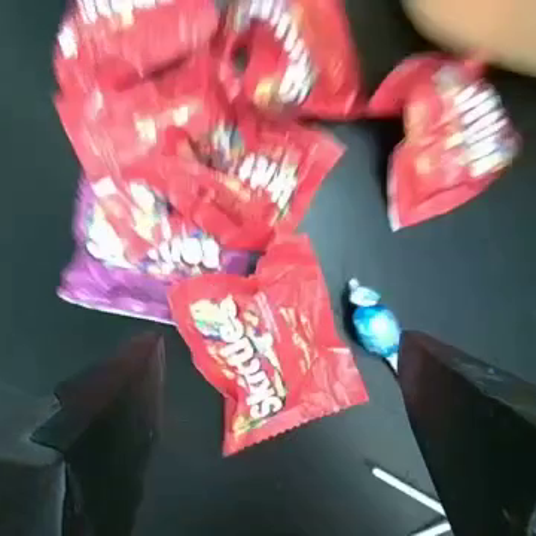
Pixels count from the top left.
- Is the blue-wrapped lollipop neither right of the centre nor in the exact middle of the photo?
- no
- If the blue-wrapped lollipop stays put and the purple packet at <115, 255> is nudged so they separate, which way is the purple packet at <115, 255> nudged, left or right, as the camera sees it?
- left
- If you had to nudge the purple packet at <115, 255> out of the gripper's reach, which direction, right or left, in the camera frame would you nudge it?
- left
